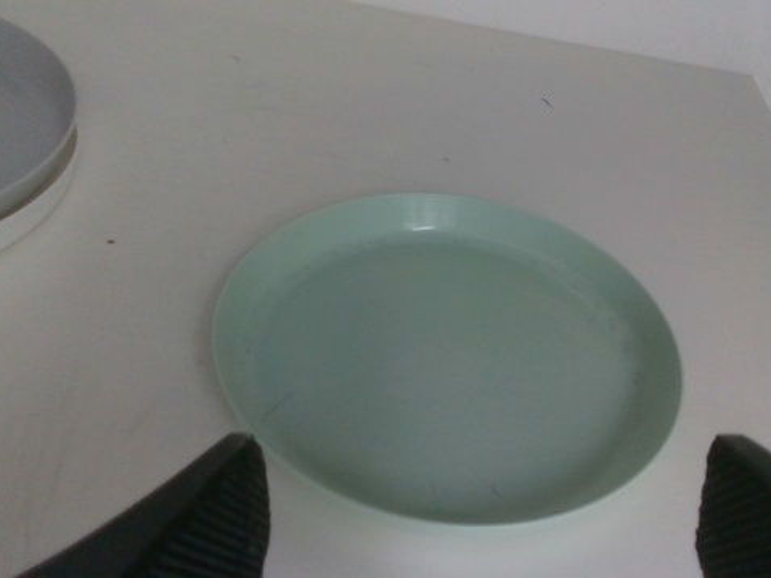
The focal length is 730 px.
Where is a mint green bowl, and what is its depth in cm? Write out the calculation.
Location: (445, 345)
Edge pixels: (218, 301), (675, 415)
Size in pixels = sqrt((675 - 218)**2 + (415 - 301)**2) = 471 px
Physical size ~ 19.0 cm
Distance = focal length * physical size / size in pixels = 730 * 19.0 / 471 = 29.4 cm
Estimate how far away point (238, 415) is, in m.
0.260
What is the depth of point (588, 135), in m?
0.482
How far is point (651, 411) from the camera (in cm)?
29.5
